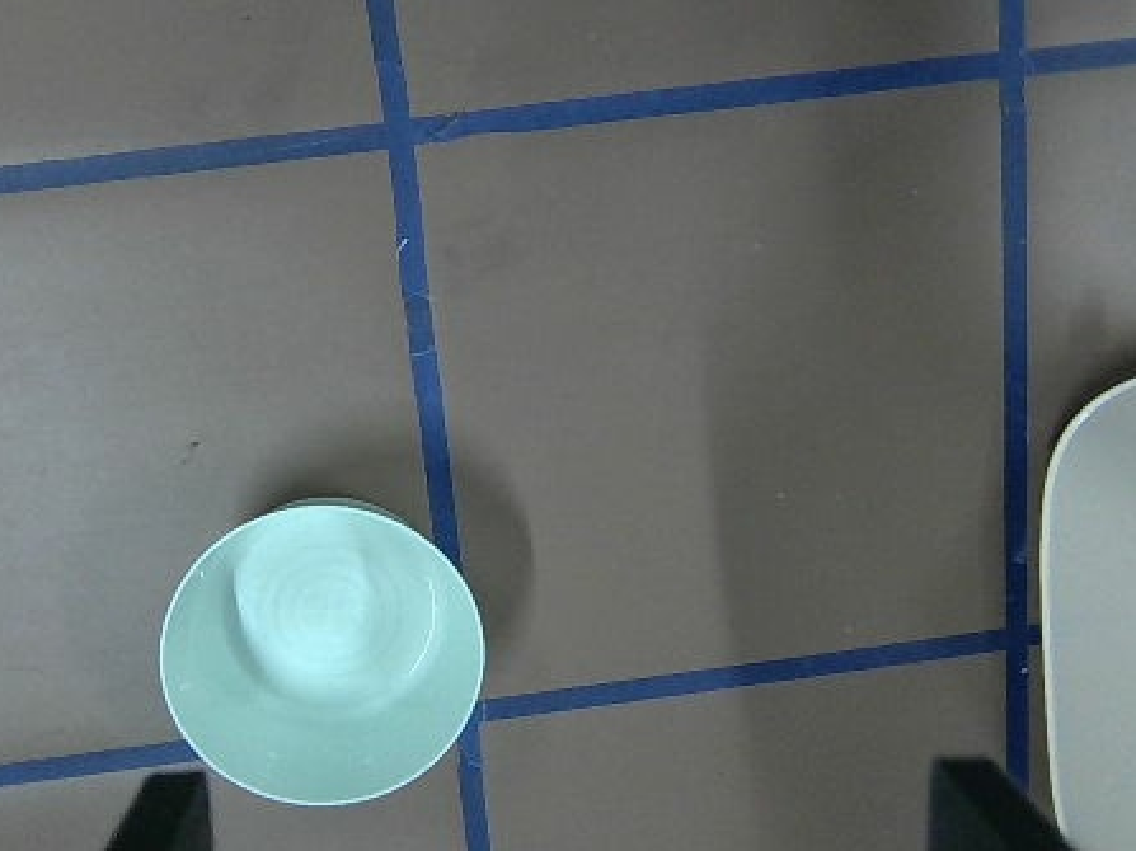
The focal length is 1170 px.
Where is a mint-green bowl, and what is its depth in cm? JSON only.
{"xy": [321, 638], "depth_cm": 47.3}
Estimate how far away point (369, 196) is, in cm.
44.1
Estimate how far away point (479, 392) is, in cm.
46.0
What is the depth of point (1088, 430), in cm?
47.1
